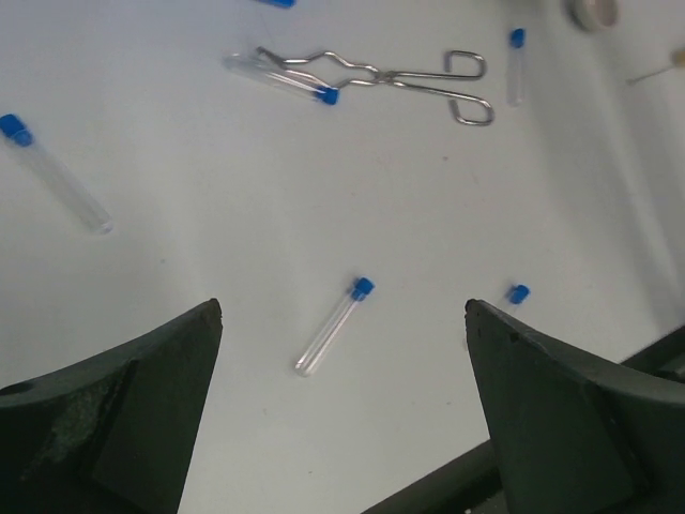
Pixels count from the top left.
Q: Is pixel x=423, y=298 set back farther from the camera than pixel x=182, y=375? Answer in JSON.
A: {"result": true}
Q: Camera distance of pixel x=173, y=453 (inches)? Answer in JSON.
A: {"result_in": 4.3}
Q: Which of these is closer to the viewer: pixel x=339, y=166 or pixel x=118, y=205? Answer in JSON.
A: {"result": "pixel x=118, y=205"}
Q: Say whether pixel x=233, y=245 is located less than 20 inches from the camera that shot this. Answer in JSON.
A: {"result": true}
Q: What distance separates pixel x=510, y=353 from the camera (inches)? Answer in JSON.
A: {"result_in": 4.2}
